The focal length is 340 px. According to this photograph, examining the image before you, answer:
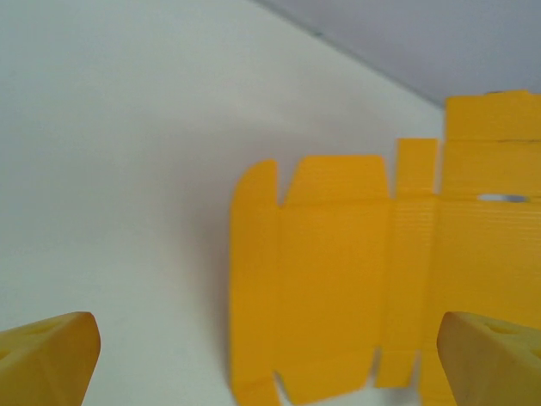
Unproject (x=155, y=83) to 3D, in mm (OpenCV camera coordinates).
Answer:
(-110, -114, 318)

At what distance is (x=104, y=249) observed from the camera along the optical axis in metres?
0.243

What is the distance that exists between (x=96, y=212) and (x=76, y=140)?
0.060 m

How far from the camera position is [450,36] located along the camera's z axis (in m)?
0.564

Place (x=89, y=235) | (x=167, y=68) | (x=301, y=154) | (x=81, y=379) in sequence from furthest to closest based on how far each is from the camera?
1. (x=301, y=154)
2. (x=167, y=68)
3. (x=89, y=235)
4. (x=81, y=379)

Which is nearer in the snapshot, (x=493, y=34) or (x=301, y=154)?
(x=301, y=154)

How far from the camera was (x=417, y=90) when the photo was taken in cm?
65.1

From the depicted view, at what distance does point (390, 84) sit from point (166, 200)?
47.8 cm

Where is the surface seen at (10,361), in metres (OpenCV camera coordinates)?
(-0.051, 0.031, 0.065)

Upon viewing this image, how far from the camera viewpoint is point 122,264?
0.807 feet

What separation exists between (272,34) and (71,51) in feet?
0.844

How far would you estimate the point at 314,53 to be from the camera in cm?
48.9

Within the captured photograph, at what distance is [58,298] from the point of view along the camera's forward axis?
0.217m

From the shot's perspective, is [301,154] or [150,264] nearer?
[150,264]

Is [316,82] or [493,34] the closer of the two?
[316,82]

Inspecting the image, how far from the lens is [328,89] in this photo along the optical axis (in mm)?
477

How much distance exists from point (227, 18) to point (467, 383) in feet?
1.431

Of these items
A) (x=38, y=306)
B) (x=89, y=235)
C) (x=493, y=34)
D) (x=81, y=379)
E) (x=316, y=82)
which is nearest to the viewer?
(x=81, y=379)

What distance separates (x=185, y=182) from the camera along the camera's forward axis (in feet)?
0.981

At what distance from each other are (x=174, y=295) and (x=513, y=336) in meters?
0.228

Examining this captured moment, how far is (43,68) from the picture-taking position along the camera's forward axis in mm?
264

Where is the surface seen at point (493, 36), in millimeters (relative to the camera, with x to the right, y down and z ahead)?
(377, -282, 569)

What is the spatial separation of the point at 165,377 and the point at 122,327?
0.047 m
